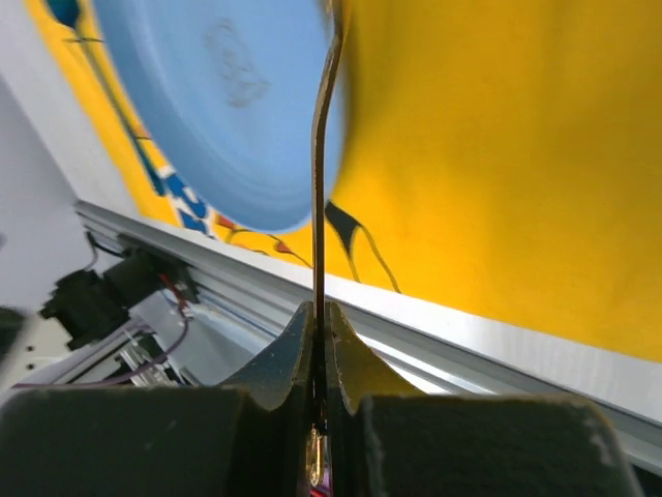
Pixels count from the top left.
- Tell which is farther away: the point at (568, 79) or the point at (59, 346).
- The point at (59, 346).
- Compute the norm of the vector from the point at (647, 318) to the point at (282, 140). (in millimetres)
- 195 millimeters.
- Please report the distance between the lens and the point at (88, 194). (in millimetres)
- 622 millimeters.
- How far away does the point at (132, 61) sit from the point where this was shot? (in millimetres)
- 271 millimeters.
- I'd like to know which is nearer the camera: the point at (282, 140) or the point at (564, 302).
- The point at (564, 302).
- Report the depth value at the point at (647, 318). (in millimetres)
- 157 millimeters.
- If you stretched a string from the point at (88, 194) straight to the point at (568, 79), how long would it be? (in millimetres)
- 670 millimeters.
